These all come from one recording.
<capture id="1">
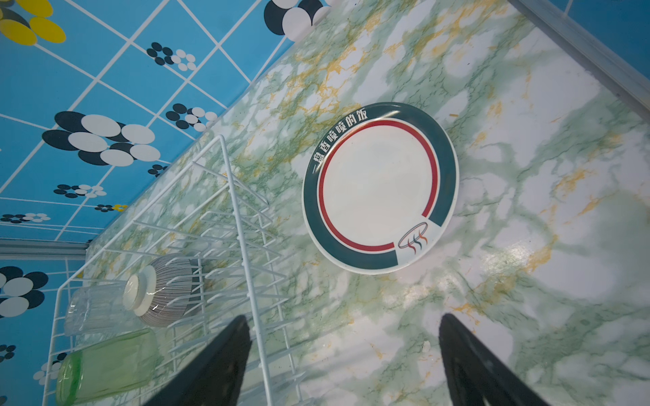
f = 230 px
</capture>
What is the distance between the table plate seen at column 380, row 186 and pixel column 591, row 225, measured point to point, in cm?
18.2 centimetres

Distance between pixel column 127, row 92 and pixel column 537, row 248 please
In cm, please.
66.8 centimetres

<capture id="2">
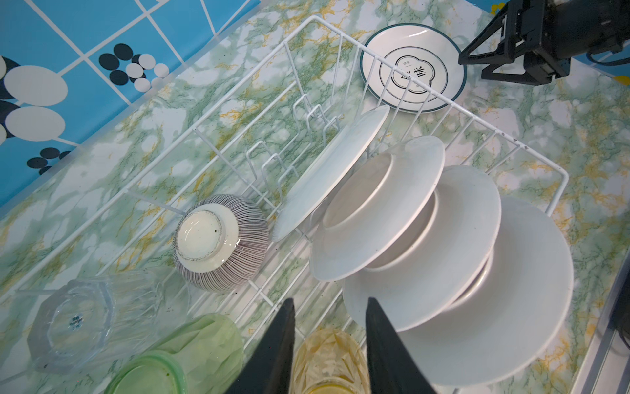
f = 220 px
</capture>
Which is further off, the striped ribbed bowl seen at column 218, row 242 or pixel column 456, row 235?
the striped ribbed bowl seen at column 218, row 242

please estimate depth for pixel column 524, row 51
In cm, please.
25.8 centimetres

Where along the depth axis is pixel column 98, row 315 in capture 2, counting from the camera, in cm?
18.5 centimetres

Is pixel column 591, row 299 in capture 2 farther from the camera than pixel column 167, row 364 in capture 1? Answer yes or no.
no

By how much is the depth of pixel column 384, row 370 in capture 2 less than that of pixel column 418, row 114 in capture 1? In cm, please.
17.3 centimetres

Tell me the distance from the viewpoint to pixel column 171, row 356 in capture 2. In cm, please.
17.8 centimetres

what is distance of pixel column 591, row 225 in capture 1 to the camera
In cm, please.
18.6 centimetres

